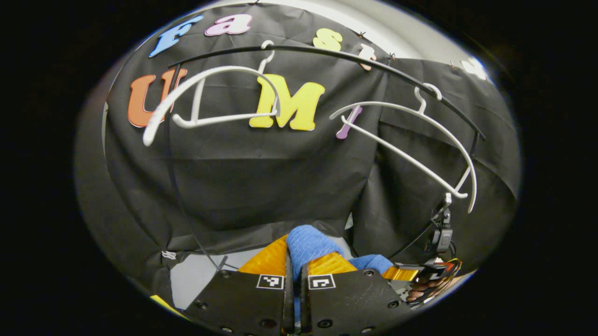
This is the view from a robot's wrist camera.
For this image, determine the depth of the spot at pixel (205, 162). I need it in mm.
It's 537 mm away.
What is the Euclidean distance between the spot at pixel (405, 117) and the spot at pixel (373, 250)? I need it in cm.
That's roughly 112.0 cm.
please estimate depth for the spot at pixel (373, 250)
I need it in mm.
Approximately 919 mm.
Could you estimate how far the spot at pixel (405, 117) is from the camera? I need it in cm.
67.6 cm.
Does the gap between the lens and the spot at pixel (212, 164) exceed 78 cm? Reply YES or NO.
NO
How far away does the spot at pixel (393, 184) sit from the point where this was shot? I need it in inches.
32.0 in, roughly.
